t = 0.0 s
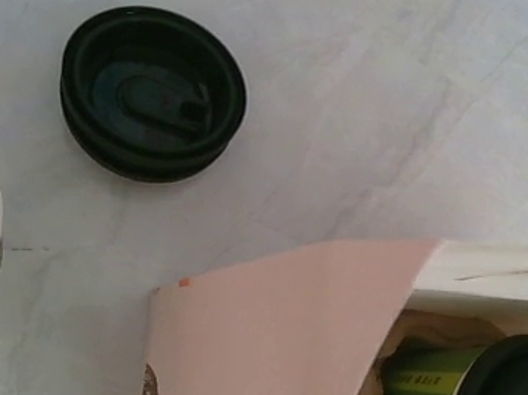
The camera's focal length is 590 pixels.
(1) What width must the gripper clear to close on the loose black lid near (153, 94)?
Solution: 8.7 cm
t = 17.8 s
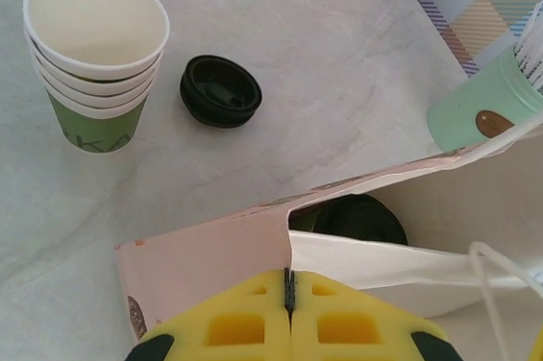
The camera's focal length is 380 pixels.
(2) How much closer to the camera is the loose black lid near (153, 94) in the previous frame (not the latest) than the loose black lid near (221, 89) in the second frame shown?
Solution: 12.8 cm
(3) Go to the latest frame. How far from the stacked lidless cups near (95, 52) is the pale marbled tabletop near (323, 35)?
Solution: 35.1 cm
